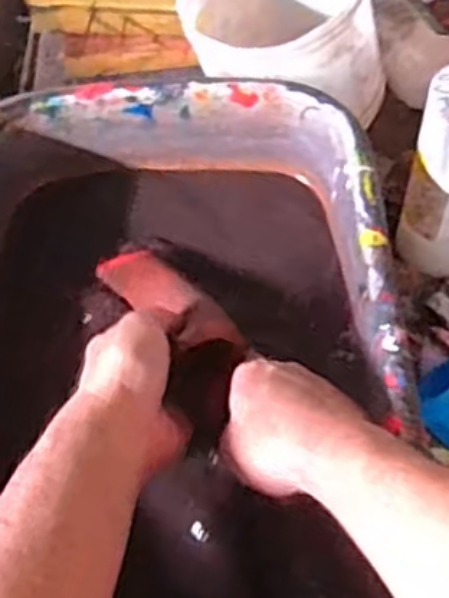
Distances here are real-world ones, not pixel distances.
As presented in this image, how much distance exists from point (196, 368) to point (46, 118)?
0.254m

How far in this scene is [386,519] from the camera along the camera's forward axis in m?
0.414

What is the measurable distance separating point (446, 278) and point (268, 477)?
30.4 cm

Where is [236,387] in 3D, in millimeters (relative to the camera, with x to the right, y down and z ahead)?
(8, 56, 534)

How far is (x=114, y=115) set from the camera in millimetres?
679

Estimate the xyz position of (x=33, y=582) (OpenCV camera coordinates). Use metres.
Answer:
(-0.088, 0.131, 0.397)

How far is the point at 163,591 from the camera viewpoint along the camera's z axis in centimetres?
54.6

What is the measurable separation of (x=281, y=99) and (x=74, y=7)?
309mm

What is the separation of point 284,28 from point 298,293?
0.312 meters

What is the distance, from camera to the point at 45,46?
942 mm

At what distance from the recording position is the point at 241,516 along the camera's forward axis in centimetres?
56.4

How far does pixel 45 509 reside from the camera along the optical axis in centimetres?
43.2

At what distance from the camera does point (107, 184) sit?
30.74 inches

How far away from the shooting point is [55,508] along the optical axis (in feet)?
1.421

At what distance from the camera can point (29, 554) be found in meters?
0.407

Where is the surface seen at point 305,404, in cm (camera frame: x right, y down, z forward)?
(4.7, 6.0, 48.4)

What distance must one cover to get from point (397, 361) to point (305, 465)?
11.4 centimetres
